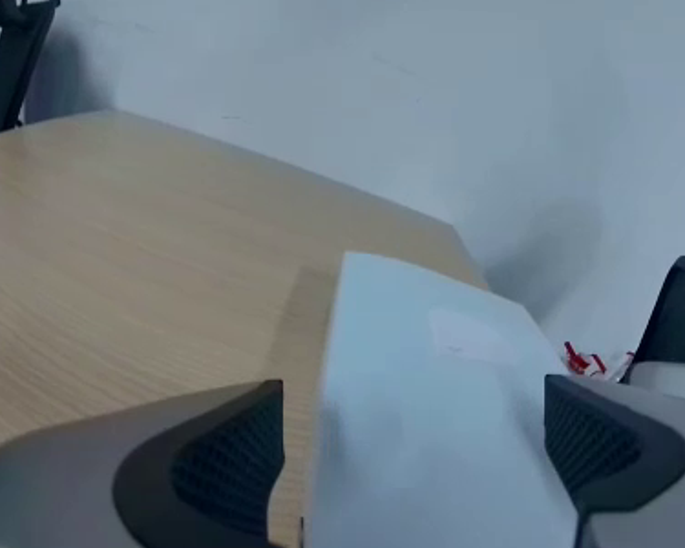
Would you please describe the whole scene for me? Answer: A gripper with dark, textured pads is positioned around a pale, flat-faced object beside a light wood-grained surface. A plain, pale wall fills the background, with part of a dark object at the upper left. On the right, there is a small red and white item next to another dark object.
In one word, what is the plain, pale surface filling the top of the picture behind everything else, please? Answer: Wall
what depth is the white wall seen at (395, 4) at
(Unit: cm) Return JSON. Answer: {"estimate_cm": 43.1}
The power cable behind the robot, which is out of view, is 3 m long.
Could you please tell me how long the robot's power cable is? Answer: The power cable is 3 m long.
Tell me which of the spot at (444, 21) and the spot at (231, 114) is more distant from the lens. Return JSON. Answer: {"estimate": "spot at (231, 114)"}
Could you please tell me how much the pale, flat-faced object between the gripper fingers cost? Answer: I'm sorry, but its price can't be told from the photo.
